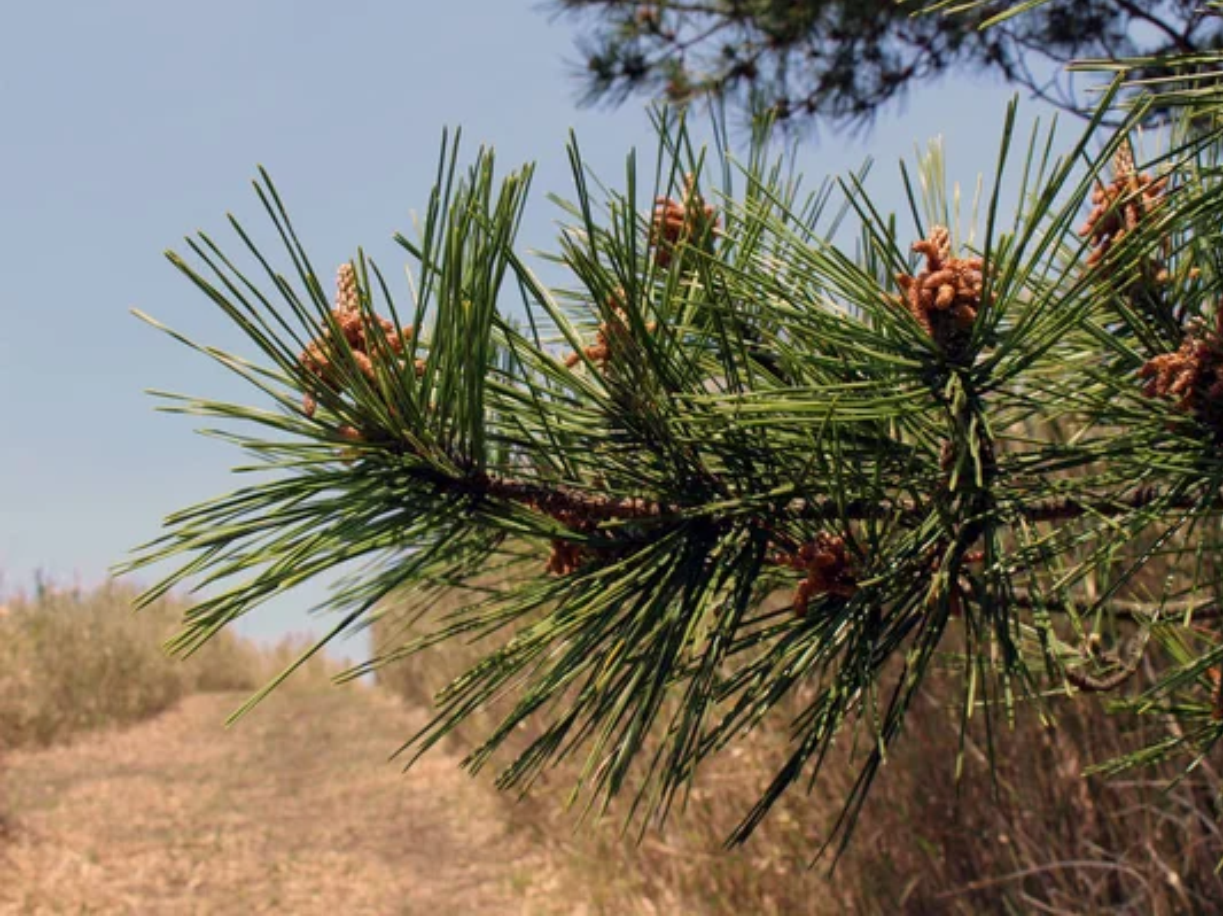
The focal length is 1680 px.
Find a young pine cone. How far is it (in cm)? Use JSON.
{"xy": [354, 336], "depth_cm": 56.8}
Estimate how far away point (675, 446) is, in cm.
61.1
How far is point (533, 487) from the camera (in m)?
0.603
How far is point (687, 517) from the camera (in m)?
0.609
